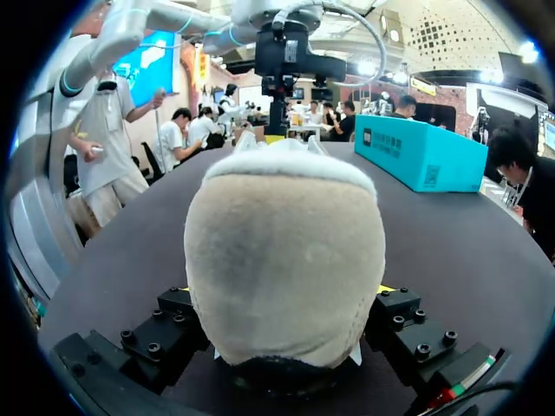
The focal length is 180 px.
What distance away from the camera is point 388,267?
156mm

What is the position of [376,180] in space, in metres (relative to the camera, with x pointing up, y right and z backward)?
(0.069, 0.186, -0.356)

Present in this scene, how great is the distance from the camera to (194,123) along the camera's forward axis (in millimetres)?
2116

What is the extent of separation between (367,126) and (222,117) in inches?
113.45

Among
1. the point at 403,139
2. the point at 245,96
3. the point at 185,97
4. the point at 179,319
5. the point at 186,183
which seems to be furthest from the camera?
the point at 245,96

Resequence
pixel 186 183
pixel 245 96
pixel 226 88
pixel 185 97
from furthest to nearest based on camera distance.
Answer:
1. pixel 245 96
2. pixel 185 97
3. pixel 226 88
4. pixel 186 183

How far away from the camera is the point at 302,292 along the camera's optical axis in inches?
1.87

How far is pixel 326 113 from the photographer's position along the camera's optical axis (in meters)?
3.25

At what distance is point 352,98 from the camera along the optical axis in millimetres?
4486

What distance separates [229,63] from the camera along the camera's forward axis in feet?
15.09

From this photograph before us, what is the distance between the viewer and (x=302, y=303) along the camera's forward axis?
4.7 cm

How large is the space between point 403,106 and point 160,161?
2.37 metres

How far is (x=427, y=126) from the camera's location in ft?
0.77

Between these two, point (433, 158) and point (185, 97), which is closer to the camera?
point (433, 158)

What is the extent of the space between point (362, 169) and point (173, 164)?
1.68m

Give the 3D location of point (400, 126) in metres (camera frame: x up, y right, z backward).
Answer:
(0.191, 0.244, -0.318)

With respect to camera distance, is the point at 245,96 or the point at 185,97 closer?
the point at 185,97

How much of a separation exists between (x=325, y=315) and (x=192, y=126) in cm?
277.2

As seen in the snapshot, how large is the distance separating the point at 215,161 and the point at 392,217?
1.784 ft

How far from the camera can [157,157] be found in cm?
129.7

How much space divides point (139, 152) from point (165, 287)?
2977 millimetres

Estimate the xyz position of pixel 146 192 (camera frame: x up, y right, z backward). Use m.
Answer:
(0.052, -0.369, -0.365)

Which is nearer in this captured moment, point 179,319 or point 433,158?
point 179,319
